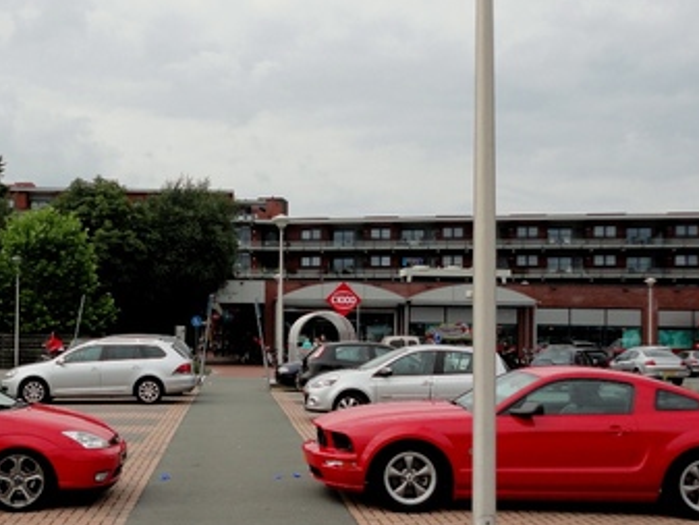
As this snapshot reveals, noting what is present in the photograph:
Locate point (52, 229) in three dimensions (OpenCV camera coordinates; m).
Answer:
(-13.80, -1.54, 44.81)

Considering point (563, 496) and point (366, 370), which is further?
point (366, 370)

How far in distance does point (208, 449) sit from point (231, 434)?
6.54 ft

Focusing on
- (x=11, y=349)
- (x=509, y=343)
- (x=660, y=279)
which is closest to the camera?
(x=11, y=349)

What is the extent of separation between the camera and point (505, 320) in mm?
62594

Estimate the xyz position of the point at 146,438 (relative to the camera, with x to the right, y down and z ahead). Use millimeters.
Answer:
(-3176, 2760, 15155)

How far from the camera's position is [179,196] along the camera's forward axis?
57.7 metres

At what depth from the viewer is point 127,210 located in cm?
5585

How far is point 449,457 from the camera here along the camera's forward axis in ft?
31.0

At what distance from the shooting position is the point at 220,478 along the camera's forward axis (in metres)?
11.2

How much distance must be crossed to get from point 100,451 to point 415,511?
3.06 meters

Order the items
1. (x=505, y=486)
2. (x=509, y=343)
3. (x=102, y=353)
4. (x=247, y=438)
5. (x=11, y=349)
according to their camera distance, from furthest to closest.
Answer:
1. (x=509, y=343)
2. (x=11, y=349)
3. (x=102, y=353)
4. (x=247, y=438)
5. (x=505, y=486)

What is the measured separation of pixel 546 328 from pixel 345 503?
189ft

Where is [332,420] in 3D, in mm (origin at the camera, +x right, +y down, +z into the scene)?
(-176, 1612, 10082)

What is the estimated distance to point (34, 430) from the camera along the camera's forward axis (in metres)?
9.04

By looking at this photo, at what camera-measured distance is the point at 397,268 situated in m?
80.2

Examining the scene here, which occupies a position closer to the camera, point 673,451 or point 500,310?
point 673,451

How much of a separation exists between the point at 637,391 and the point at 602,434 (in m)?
0.60

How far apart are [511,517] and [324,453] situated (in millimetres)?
1867

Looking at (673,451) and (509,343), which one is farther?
(509,343)

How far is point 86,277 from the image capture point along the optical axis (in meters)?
45.1

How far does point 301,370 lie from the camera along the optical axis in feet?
90.1

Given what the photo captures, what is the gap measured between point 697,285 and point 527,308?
60.8ft
